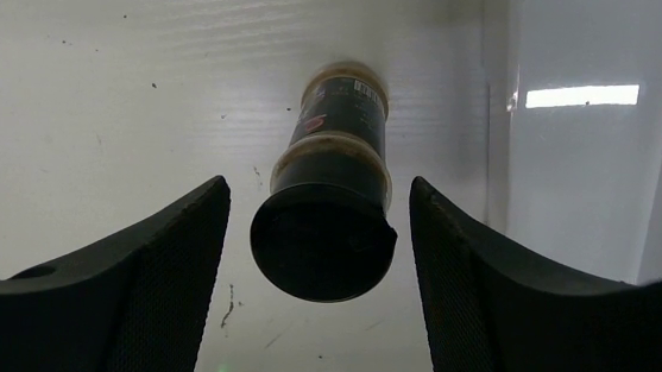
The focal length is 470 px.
What's the lateral misalignment of the short dark bottle at column 339, row 120 relative to the jaws?
Answer: 0.7 cm right
How far should I advance the hand so its fingertips are level with the short dark bottle at column 339, row 120?
Answer: 2.4 cm
